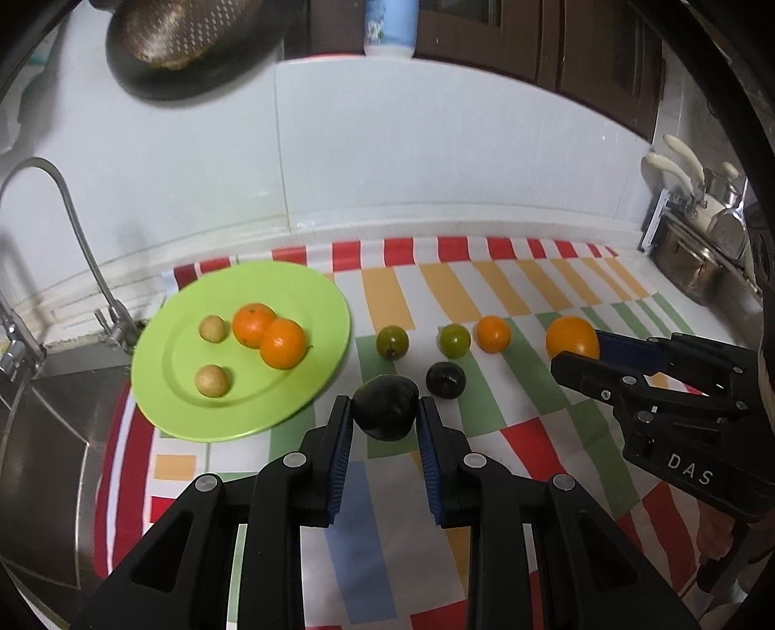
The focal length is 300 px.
In a re-render with exponential distance fog, which would show weaker contrast, the dark fruit near column 386, row 401 or the green fruit near column 391, row 339?
Answer: The green fruit.
If this photo were flipped left to right, which half would the lime-green plate near column 170, row 351 appear in, left or right?
Answer: Right.
